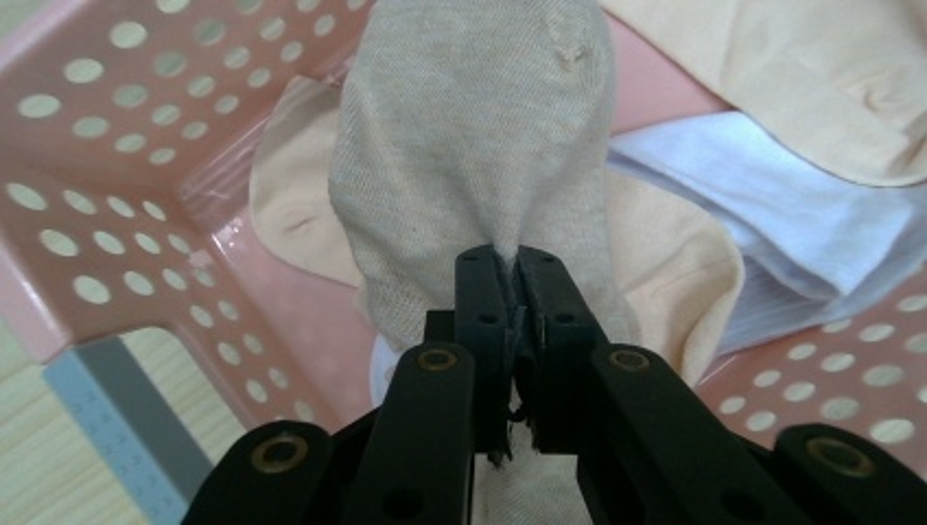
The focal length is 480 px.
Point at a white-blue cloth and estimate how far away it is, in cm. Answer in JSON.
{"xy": [829, 235], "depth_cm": 15.1}
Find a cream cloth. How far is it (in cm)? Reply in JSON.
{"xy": [816, 62], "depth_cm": 17.7}
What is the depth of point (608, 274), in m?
0.14
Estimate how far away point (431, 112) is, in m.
0.12
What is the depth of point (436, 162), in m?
0.12
